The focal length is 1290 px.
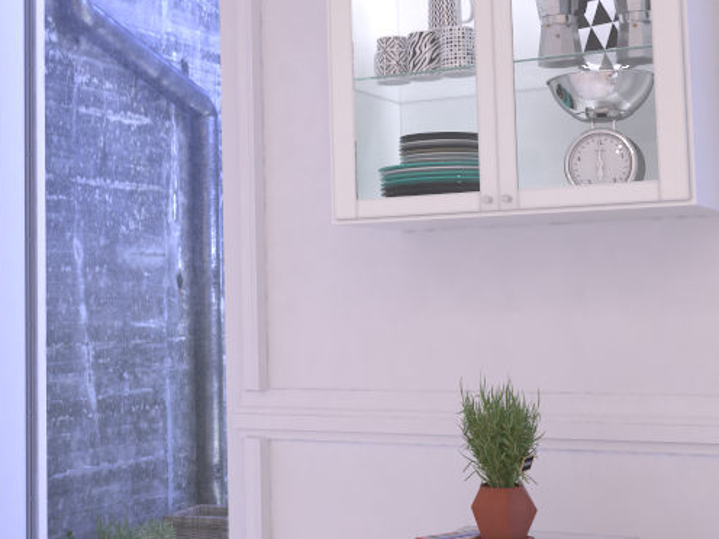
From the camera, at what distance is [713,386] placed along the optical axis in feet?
9.77

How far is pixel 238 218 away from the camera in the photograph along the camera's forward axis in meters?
3.60

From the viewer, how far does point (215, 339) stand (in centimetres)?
459

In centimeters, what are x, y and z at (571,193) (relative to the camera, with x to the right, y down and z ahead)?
(44, -16, 272)

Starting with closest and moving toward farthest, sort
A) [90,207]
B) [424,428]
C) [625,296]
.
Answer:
1. [625,296]
2. [424,428]
3. [90,207]

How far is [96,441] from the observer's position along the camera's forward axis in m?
4.28

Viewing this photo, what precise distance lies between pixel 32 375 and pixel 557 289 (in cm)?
185

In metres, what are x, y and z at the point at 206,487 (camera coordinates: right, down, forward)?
(-0.54, 0.76, 4.55)

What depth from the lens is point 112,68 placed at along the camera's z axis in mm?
4360

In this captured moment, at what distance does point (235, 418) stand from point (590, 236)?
1088 millimetres

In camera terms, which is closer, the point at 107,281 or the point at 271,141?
the point at 271,141

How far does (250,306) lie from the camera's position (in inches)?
138

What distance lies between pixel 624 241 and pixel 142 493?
81.4 inches

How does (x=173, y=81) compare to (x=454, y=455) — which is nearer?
(x=454, y=455)

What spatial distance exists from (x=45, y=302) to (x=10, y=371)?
0.87 feet

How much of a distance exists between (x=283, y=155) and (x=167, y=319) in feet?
3.92

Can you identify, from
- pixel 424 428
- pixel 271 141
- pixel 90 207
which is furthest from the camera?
pixel 90 207

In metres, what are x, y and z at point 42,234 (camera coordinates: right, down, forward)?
(-1.04, -0.12, 4.16)

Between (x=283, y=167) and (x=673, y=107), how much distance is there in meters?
1.20

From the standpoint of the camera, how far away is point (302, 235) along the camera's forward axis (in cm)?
345

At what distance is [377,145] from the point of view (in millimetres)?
2916

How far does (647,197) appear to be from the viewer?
104 inches

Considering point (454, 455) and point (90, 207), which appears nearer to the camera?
point (454, 455)
